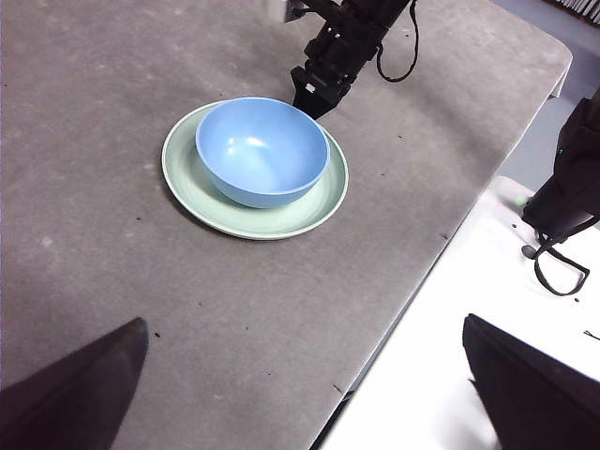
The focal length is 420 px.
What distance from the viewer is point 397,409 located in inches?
14.41

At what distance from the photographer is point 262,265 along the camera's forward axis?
0.414 metres

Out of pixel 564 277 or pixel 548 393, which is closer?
pixel 548 393

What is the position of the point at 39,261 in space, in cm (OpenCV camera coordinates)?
(-23.3, 3.1, 37.3)

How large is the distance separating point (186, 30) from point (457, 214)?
1.483 feet

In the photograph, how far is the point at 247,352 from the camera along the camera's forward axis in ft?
1.195

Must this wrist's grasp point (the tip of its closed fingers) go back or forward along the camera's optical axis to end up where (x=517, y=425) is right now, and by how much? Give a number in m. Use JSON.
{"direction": "back", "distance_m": 0.028}

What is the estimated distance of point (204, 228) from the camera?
1.393ft

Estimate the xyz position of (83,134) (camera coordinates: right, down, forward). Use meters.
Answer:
(-0.242, -0.099, 0.464)

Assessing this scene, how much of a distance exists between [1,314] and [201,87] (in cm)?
34.1

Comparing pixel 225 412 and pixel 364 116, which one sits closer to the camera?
pixel 225 412

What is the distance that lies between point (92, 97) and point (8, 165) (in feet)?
0.414

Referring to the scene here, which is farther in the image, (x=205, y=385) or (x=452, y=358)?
(x=452, y=358)

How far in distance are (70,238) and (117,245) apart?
0.041 m

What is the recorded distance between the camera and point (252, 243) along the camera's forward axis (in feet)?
1.396

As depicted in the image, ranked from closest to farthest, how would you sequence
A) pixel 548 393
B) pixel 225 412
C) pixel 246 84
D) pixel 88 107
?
1. pixel 548 393
2. pixel 225 412
3. pixel 88 107
4. pixel 246 84

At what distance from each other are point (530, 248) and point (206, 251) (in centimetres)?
36.5

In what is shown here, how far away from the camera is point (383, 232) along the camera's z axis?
472mm

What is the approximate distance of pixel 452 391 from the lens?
38.5 cm

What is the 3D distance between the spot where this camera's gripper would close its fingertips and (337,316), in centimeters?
28.4

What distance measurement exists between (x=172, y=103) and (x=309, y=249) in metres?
0.255

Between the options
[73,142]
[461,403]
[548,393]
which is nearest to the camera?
[548,393]

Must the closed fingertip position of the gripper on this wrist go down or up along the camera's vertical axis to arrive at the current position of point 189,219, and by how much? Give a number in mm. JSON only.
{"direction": "up", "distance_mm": 35}

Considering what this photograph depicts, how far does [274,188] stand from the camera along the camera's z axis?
46.8cm

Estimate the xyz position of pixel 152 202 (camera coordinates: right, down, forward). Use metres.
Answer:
(-0.156, -0.023, 0.430)

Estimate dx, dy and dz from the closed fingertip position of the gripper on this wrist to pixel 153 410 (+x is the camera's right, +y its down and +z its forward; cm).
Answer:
(-11.8, 11.1, 20.2)

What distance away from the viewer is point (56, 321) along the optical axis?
347 mm
